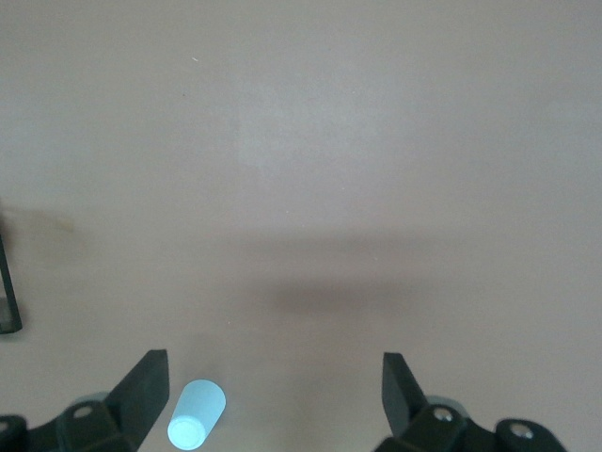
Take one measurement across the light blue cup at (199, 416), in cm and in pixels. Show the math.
True size: about 6.3 cm
Edges: (177, 405), (214, 424)
Size in the image = sqrt((214 - 177)^2 + (424 - 405)^2) = 42 px
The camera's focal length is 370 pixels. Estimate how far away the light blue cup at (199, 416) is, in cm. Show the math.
Depth = focal length * true size / size in the image = 370 * 6.3 / 42 = 55.5 cm
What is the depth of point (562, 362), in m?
0.58
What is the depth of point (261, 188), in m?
0.55
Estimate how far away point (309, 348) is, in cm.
58.9
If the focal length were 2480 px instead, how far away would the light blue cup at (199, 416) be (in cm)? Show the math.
Depth = focal length * true size / size in the image = 2480 * 6.3 / 42 = 372.0 cm
